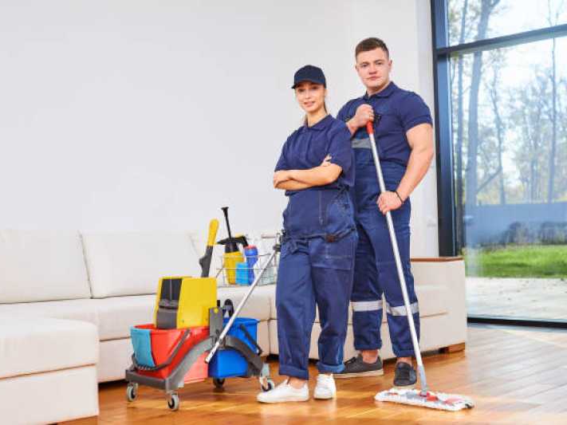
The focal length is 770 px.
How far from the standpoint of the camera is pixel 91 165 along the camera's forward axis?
440cm

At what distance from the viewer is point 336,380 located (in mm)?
3454

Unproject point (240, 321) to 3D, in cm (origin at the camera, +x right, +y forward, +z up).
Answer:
(-18, 316, -45)

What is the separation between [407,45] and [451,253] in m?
1.64

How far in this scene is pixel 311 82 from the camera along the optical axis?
2.98 metres

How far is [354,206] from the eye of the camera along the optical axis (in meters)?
3.26

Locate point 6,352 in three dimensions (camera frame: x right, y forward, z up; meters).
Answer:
(-0.90, 2.49, -0.46)

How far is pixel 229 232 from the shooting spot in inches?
155

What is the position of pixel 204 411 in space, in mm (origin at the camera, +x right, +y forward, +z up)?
(-296, 2874, -747)

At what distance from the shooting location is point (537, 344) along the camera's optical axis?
4488mm

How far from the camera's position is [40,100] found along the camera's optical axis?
422 cm

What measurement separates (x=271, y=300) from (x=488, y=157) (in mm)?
2513

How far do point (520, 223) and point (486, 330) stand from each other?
856 mm

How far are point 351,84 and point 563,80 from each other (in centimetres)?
158

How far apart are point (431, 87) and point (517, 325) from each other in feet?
6.32

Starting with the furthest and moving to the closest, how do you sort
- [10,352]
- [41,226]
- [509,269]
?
[509,269] > [41,226] > [10,352]

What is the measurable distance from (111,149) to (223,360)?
192 centimetres

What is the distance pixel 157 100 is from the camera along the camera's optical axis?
15.6ft

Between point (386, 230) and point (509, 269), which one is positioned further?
point (509, 269)

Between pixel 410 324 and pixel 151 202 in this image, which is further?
pixel 151 202

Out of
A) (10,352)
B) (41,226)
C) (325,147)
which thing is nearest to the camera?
(10,352)

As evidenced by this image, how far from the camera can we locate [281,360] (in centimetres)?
295

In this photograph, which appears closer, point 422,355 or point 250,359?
point 250,359
